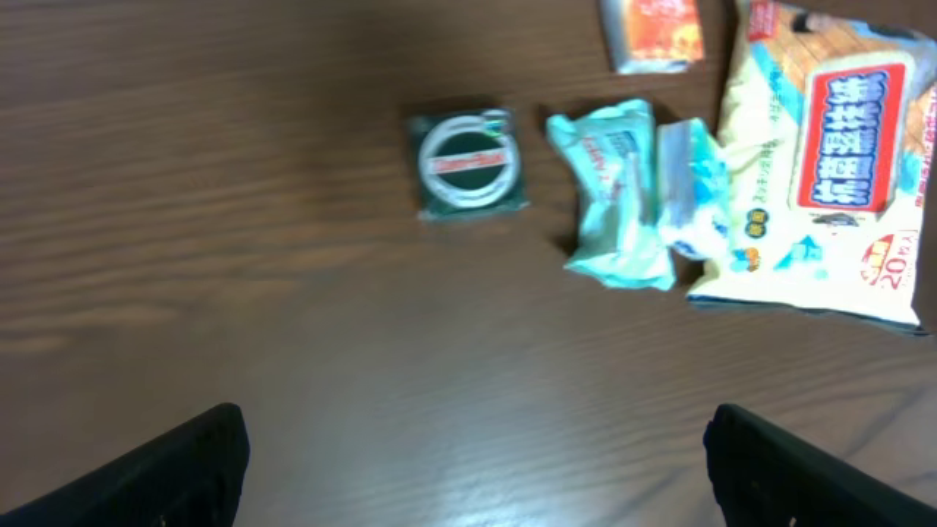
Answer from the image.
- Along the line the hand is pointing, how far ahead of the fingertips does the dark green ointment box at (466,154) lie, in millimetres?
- It's 215 mm.
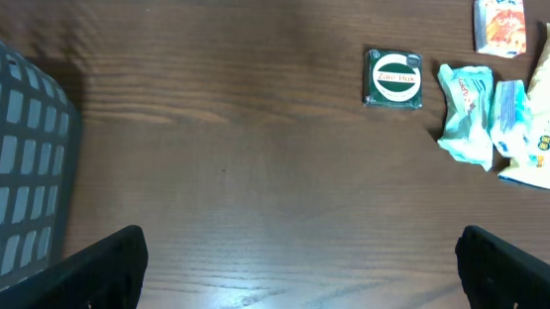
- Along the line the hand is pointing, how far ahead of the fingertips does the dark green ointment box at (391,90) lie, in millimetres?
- It's 278 mm.
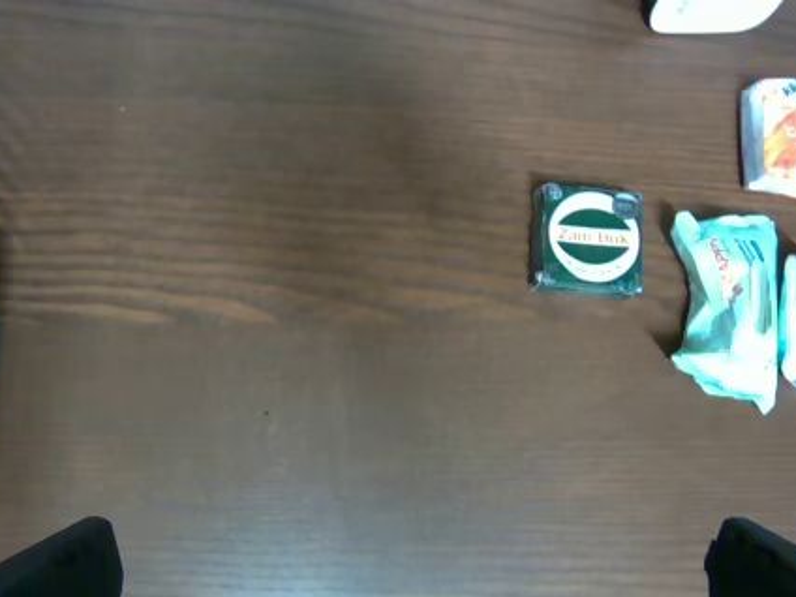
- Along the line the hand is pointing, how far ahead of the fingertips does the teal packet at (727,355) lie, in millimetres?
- It's 245 mm.
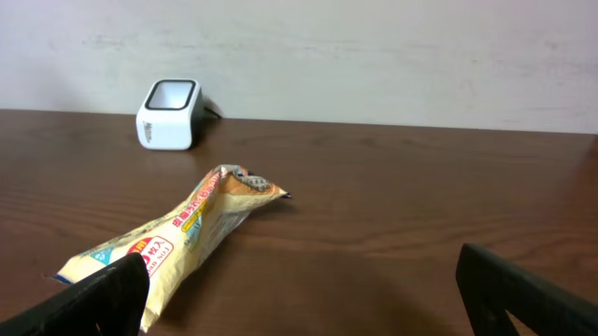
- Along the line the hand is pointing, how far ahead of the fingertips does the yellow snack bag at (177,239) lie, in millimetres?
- It's 118 mm.
